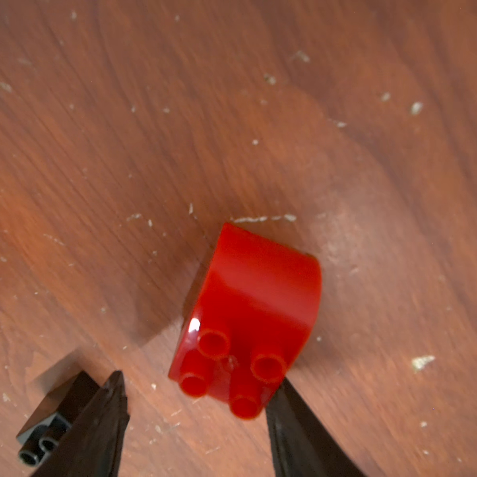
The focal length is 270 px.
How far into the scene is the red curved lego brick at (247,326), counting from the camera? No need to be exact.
Maybe 74 millimetres.

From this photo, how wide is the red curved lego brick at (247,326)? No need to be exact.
31 millimetres or so.

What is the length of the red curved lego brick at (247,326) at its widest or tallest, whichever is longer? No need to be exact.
Roughly 50 millimetres at its longest.

